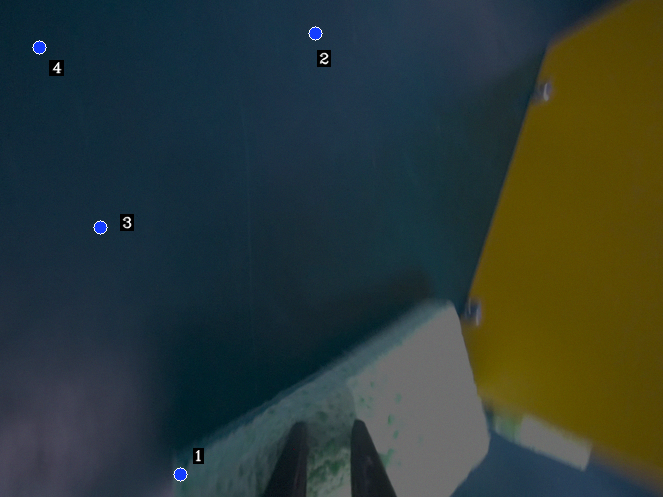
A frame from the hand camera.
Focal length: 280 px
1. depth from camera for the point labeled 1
The point labeled 1 sits about 82 mm away.
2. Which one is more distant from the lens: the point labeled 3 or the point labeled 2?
Farther: the point labeled 2
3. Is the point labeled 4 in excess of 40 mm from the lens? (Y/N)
Y
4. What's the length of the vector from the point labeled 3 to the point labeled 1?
73 mm or so.
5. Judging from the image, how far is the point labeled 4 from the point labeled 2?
The distance is about 81 mm.
